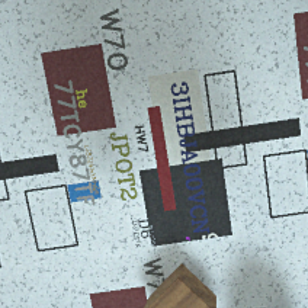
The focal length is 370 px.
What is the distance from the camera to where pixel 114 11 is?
0.269 m

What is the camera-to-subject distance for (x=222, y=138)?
0.256 m

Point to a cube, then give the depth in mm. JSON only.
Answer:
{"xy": [180, 307], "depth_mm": 222}

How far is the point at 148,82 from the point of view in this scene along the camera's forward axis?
26.4 cm

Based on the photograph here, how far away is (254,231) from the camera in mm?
250
